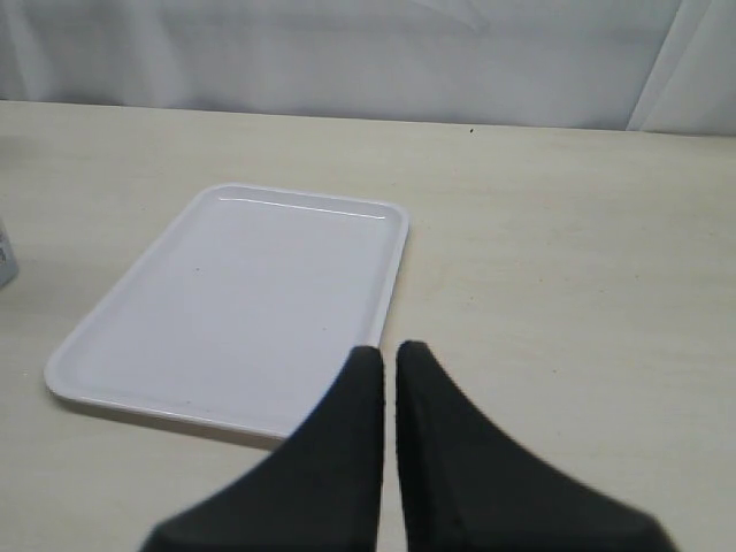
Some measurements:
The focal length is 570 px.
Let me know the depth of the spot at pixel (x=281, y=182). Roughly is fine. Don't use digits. fifty-six centimetres
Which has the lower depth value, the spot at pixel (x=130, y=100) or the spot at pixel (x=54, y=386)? the spot at pixel (x=54, y=386)
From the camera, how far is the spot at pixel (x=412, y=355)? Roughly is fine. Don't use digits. eleven centimetres
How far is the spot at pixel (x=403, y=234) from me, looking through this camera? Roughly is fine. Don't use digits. forty-eight centimetres
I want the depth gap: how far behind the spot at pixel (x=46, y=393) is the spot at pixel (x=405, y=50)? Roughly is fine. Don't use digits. thirty centimetres
